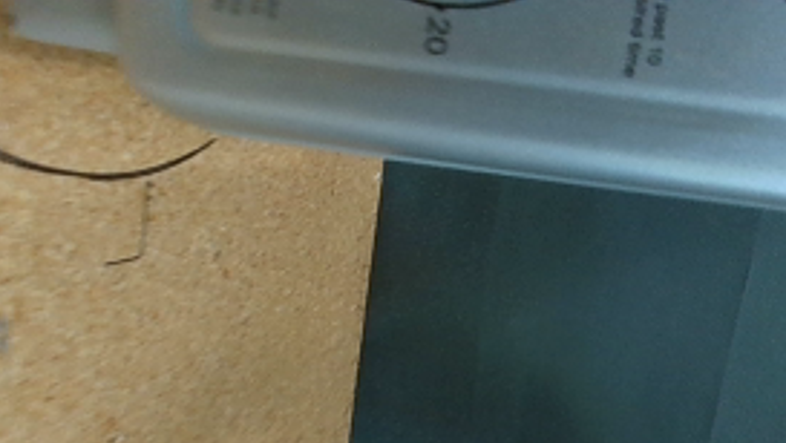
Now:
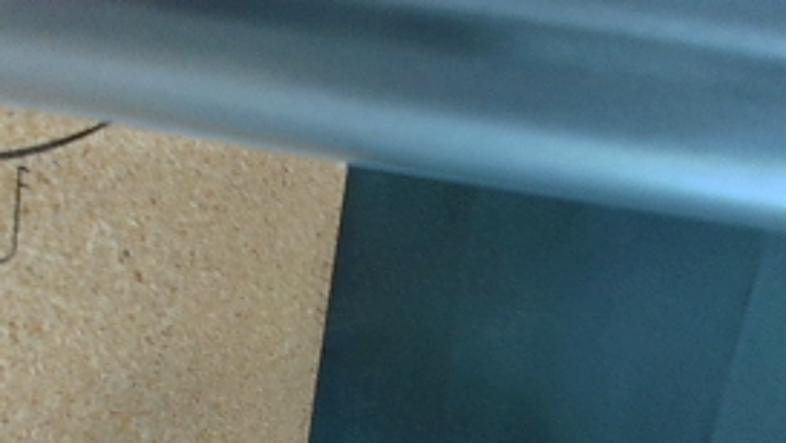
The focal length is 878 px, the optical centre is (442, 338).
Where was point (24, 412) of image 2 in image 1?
[145, 385]
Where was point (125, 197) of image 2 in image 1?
[218, 206]
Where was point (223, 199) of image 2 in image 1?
[286, 208]
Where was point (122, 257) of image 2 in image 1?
[215, 257]
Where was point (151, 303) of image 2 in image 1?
[234, 297]
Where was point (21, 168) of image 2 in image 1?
[148, 183]
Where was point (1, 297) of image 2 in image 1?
[132, 289]
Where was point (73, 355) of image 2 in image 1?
[180, 338]
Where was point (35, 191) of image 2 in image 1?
[157, 202]
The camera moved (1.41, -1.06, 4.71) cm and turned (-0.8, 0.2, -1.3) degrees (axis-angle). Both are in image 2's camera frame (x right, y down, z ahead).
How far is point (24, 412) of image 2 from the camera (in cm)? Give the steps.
In image 1: (145, 385)
Lens distortion: small
Corrected for the turn = (145, 385) rotated by (0.8, -0.2, 1.3) degrees = (141, 366)
Parallax in x = 141 - 24 = 117 px
Pixels from centre = 141 - 442 = -301 px
Depth = (focal length * move right - pixels from centre * move ahead) / parallax = (878 * 1.41 - (-301) * 4.71) / 117 = (1237.98 - (-1417.71)) / 117 = 2655.69 / 117 = 22.7 cm
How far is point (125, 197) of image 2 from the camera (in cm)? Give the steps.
In image 1: (218, 206)
Lens distortion: small
Corrected for the turn = (218, 206) rotated by (0.8, -0.2, 1.3) degrees = (217, 188)
Parallax in x = 217 - 125 = 92 px
Pixels from centre = 217 - 442 = -225 px
Depth = (focal length * move right - pixels from centre * move ahead) / parallax = (878 * 1.41 - (-225) * 4.71) / 92 = (1237.98 - (-1059.75)) / 92 = 2297.73 / 92 = 25.0 cm
